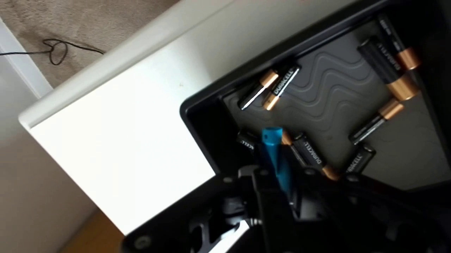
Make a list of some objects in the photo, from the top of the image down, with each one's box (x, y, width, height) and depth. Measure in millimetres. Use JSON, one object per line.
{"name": "black plastic tray", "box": [181, 0, 270, 189], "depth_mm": 201}
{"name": "Duracell battery", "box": [377, 13, 44, 57], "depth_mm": 169}
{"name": "Duracell battery", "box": [357, 36, 62, 65], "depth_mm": 176}
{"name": "black cable", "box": [0, 38, 104, 28], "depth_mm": 1078}
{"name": "Duracell battery", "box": [263, 64, 38, 47], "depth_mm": 200}
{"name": "Duracell battery", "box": [238, 70, 41, 40], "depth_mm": 203}
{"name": "Duracell battery", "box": [349, 98, 55, 47], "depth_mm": 187}
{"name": "Duracell battery", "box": [236, 130, 22, 21], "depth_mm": 236}
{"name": "Duracell battery", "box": [293, 132, 46, 49], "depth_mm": 223}
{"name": "Duracell battery", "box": [340, 144, 36, 31], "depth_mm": 213}

